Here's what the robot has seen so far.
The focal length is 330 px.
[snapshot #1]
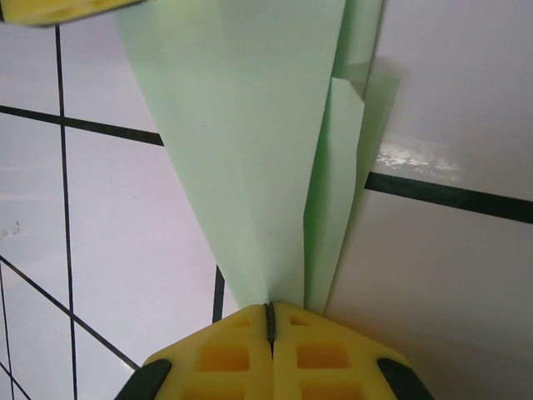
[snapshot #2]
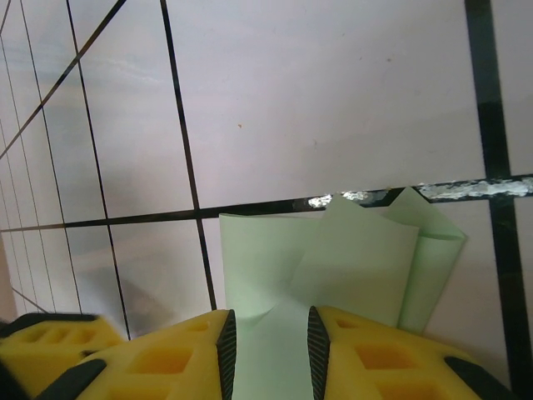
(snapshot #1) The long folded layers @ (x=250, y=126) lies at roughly 3.3 inches from the camera.
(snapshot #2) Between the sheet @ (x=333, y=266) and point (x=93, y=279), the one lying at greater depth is point (x=93, y=279).
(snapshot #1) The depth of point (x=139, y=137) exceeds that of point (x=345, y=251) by 1.5 inches.
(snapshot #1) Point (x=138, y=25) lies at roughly 4.1 inches from the camera.
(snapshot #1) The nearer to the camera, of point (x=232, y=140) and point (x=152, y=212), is point (x=232, y=140).
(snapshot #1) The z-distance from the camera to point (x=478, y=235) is 2.5 inches.
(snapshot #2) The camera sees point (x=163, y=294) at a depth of 6.4 inches.
